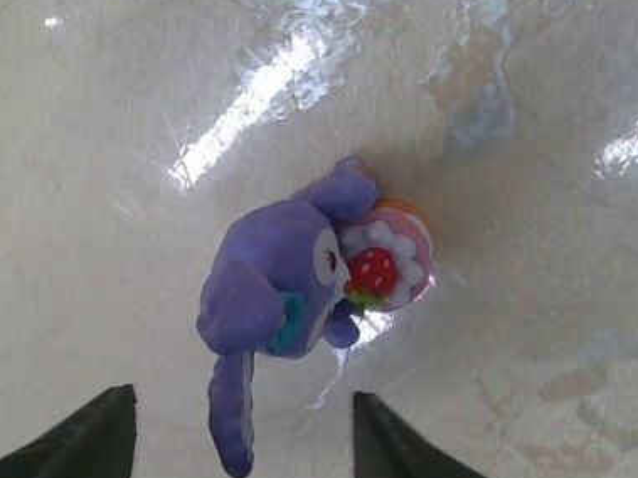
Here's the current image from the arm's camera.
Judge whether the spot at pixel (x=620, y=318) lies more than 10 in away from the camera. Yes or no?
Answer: No
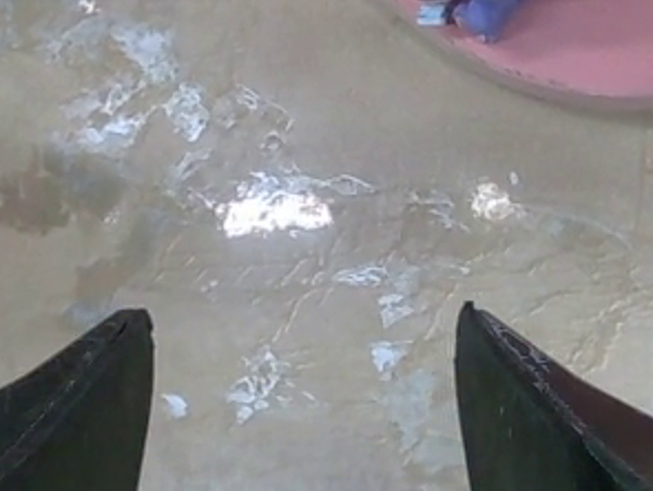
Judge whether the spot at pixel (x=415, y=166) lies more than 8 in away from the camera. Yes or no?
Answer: Yes
